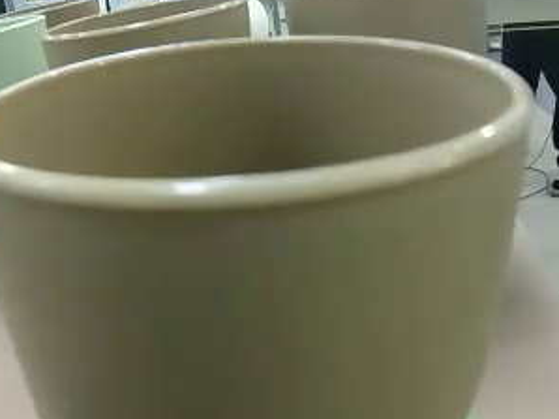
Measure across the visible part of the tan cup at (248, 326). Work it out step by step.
True size ≈ 5.7 cm
Edge pixels: (9, 328), (490, 324)
Apparent size = √((490 - 9)² + (328 - 324)²) = 481 px
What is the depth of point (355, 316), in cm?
6.3
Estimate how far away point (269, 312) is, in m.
0.061
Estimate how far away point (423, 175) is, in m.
0.059
